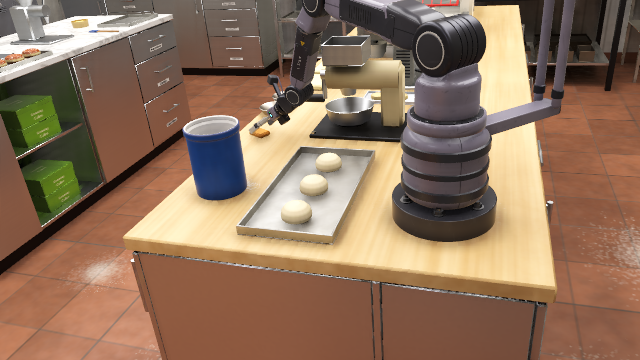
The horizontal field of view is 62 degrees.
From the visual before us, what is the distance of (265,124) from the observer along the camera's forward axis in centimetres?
161.9

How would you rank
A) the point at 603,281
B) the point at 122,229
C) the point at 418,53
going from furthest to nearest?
the point at 122,229, the point at 603,281, the point at 418,53

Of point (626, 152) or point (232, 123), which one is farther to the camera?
point (626, 152)

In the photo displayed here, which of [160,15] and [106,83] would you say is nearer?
[106,83]

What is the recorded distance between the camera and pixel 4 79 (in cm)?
246.2

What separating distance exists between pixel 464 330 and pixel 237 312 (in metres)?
0.453

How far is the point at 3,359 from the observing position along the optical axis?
2077mm

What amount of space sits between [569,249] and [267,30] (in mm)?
3826

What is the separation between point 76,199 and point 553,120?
126.17 inches

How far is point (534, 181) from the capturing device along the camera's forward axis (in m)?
1.175

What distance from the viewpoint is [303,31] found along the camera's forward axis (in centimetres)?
122.5

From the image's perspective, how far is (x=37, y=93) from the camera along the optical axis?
3022 mm

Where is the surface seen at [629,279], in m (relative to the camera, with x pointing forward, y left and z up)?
(2.222, -1.292, -0.415)

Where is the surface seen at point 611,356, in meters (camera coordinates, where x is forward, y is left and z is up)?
(1.866, -1.022, -0.619)

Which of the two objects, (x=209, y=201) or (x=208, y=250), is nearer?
(x=208, y=250)

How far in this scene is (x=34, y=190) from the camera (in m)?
2.848

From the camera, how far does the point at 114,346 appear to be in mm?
2095

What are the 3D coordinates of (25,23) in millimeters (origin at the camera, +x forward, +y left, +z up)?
(3070, 1699, 903)

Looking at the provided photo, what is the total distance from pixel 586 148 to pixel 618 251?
1.154 meters

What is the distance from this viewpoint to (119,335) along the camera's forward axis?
2.149m

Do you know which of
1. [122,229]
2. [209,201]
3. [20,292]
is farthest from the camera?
[122,229]

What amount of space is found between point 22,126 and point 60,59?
0.399 m

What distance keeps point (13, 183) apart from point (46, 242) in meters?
0.420
